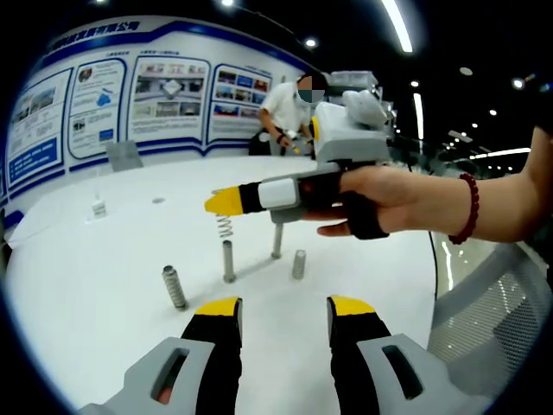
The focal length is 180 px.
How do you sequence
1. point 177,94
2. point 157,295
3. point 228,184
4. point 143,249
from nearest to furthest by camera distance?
1. point 157,295
2. point 143,249
3. point 228,184
4. point 177,94

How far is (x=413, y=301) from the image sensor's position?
0.637 feet

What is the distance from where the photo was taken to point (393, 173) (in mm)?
131

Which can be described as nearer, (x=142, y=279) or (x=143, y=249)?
(x=142, y=279)

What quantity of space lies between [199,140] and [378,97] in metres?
2.55

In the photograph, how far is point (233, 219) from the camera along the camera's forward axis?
0.38 metres

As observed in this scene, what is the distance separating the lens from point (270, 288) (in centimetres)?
21.7

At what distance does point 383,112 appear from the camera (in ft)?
0.42

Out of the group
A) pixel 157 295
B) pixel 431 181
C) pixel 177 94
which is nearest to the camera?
pixel 431 181

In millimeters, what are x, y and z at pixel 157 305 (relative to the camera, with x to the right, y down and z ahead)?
(-141, 107, 155)

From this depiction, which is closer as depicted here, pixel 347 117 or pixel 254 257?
pixel 347 117

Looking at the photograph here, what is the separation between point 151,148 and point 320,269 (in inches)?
85.00

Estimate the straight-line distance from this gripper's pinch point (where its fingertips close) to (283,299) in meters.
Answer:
0.10

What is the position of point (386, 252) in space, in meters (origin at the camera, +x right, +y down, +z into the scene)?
(0.210, 0.081, 0.315)

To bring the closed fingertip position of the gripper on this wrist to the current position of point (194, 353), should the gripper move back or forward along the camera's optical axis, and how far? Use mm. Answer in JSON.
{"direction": "back", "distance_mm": 63}

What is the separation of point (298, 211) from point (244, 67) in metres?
2.70

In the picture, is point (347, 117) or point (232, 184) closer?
point (347, 117)

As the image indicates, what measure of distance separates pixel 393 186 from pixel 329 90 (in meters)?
2.86

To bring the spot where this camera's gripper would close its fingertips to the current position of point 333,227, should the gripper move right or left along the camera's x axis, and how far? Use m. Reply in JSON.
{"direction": "right", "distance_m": 0.051}

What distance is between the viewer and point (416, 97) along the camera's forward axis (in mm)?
3073

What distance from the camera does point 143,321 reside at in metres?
0.13

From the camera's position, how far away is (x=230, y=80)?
1882 mm

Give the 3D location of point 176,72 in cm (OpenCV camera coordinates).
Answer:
(-117.3, -157.3, 135.3)

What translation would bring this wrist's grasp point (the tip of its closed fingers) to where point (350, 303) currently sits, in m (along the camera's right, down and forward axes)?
(0.036, -0.006, -0.026)

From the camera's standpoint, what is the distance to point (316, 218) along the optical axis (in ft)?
0.65

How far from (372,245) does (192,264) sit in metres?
0.33

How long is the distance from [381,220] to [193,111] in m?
2.30
